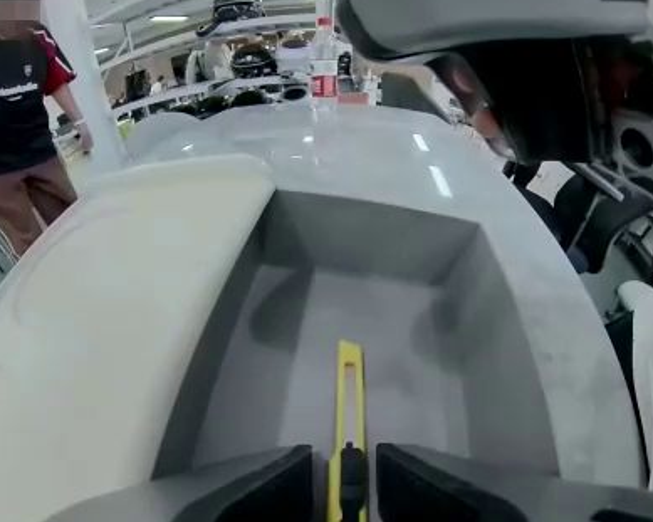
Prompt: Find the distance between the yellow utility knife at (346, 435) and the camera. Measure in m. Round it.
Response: Roughly 0.10m.

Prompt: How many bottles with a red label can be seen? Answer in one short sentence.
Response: There is one bottle with a red label.

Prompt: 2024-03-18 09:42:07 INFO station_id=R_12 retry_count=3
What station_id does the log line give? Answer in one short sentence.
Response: The station_id is R_12.

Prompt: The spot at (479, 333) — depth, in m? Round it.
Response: Roughly 0.12m.

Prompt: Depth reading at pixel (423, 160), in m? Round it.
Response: Roughly 0.38m.

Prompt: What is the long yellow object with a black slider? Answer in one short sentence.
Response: It is a utility knife.

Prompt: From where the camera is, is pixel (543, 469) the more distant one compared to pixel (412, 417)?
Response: Nope.

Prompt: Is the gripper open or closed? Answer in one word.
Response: Open

